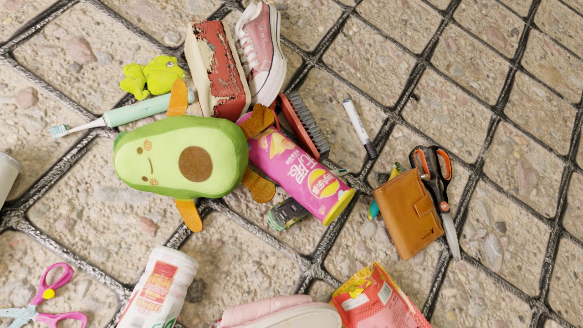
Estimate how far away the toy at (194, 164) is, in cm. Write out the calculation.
Opposite edges: (123, 181), (272, 182)
Real size across the line of sight ≈ 21.9 cm
Size in pixels = √((272 − 123)² + (182 − 181)²) = 149 px
Focal length ≈ 420 px
Depth = focal length × real size ÷ size in pixels = 420 × 21.9 ÷ 149 = 61.7 cm
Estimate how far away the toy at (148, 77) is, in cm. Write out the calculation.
Opposite edges: (120, 86), (182, 69)
Real size across the line of sight ≈ 10.8 cm
Size in pixels = √((182 − 120)² + (86 − 69)²) = 64 px
Depth = focal length × real size ÷ size in pixels = 420 × 10.8 ÷ 64 = 70.9 cm
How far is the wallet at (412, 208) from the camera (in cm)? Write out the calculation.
Opposite edges: (393, 178), (424, 247)
Real size across the line of sight ≈ 13.3 cm
Size in pixels = √((424 − 393)² + (247 − 178)²) = 76 px
Depth = focal length × real size ÷ size in pixels = 420 × 13.3 ÷ 76 = 73.5 cm
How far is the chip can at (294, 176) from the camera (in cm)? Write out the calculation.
Opposite edges: (257, 135), (342, 210)
Real size across the line of sight ≈ 18.0 cm
Size in pixels = √((342 − 257)² + (210 − 135)²) = 113 px
Depth = focal length × real size ÷ size in pixels = 420 × 18.0 ÷ 113 = 66.9 cm
